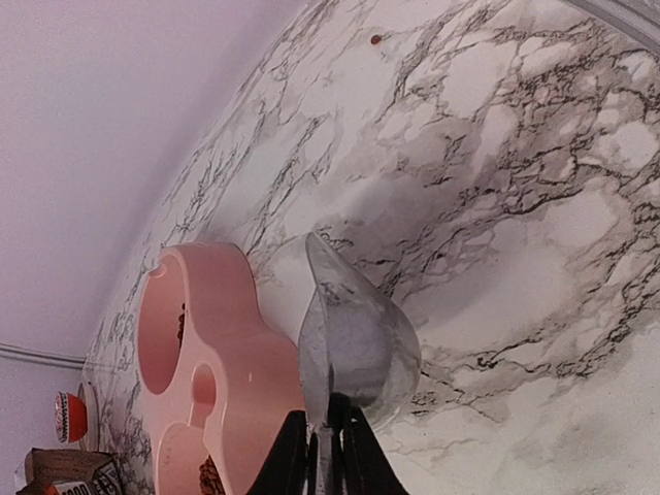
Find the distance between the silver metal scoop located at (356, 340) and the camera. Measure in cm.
9.7 cm.
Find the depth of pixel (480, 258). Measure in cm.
15.4 cm.
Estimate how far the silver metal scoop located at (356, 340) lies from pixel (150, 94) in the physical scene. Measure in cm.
44.1 cm.
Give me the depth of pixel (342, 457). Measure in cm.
7.8 cm.
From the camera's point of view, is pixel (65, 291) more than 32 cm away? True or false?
True.
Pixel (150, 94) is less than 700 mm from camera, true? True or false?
True.
